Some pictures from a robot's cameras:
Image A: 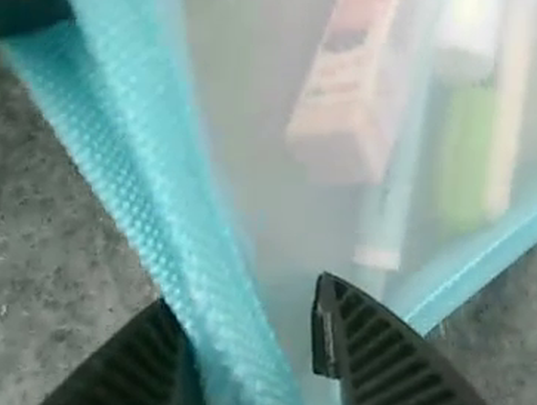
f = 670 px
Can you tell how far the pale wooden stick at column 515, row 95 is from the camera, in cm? 21.9 centimeters
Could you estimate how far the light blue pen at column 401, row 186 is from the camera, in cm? 19.5 centimeters
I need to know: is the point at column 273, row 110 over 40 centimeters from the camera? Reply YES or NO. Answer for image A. NO
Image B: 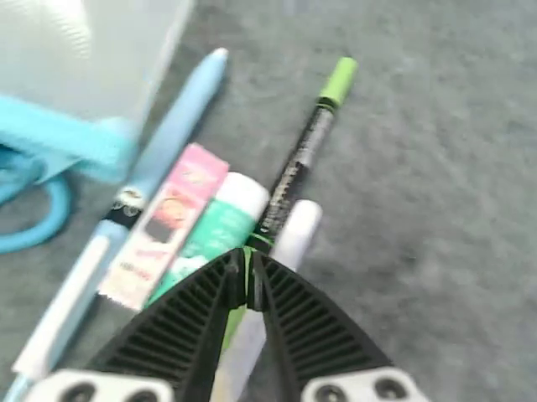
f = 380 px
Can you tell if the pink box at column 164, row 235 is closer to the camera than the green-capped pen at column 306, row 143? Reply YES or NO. YES
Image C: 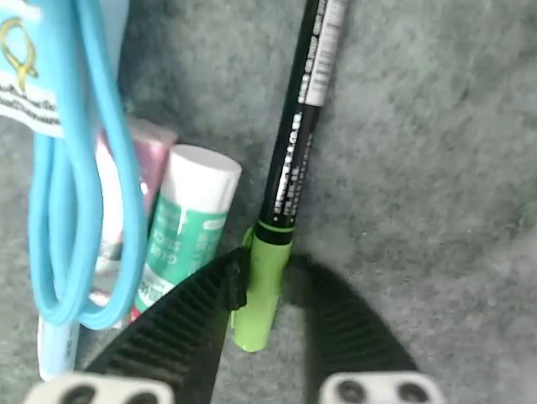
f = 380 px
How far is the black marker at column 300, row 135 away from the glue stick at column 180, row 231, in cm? 4.2 centimeters
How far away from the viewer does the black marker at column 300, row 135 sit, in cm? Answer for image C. 10.3 centimeters
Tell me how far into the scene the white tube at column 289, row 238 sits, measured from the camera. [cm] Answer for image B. 15.2 centimeters
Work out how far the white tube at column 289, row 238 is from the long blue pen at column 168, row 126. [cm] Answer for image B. 6.4 centimeters
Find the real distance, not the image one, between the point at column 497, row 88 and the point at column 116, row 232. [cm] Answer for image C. 11.5 centimeters
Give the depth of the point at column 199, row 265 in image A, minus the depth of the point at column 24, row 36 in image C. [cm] 2.7 centimeters
